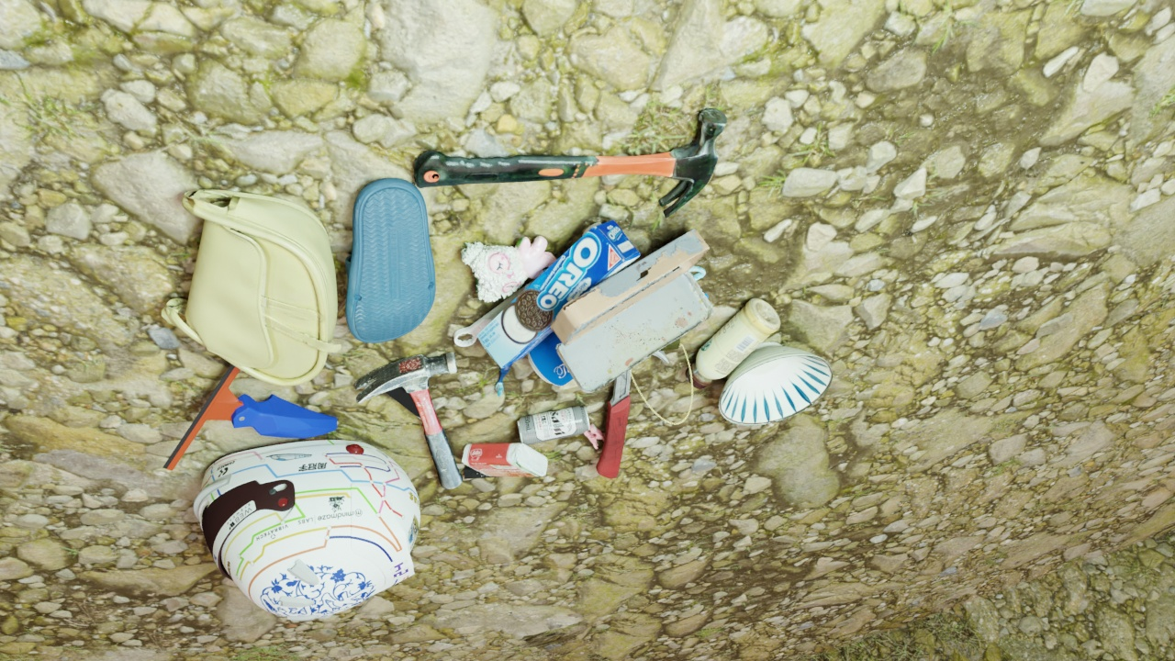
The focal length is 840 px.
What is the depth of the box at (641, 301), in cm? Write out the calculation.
Opposite edges: (557, 348), (708, 247)
Physical size parallel to the image plane ≈ 21.8 cm
Apparent size = √((708 − 557)² + (348 − 247)²) = 182 px
Depth = focal length × physical size / apparent size = 840 × 21.8 / 182 = 100.6 cm
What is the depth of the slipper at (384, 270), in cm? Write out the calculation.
Opposite edges: (393, 178), (386, 341)
Physical size parallel to the image plane ≈ 18.5 cm
Apparent size = √((393 − 386)² + (341 − 178)²) = 163 px
Depth = focal length × physical size / apparent size = 840 × 18.5 / 163 = 95.3 cm
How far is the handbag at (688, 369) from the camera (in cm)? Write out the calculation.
Opposite edges: (681, 341), (671, 426)
Physical size parallel to the image plane ≈ 11.3 cm
Apparent size = √((681 − 671)² + (426 − 341)²) = 86 px
Depth = focal length × physical size / apparent size = 840 × 11.3 / 86 = 110.4 cm
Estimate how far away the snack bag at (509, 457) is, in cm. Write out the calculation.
Opposite edges: (461, 460), (548, 460)
Physical size parallel to the image plane ≈ 13.4 cm
Apparent size = 548 − 461 = 87 px
Depth = focal length × physical size / apparent size = 840 × 13.4 / 87 = 129.4 cm
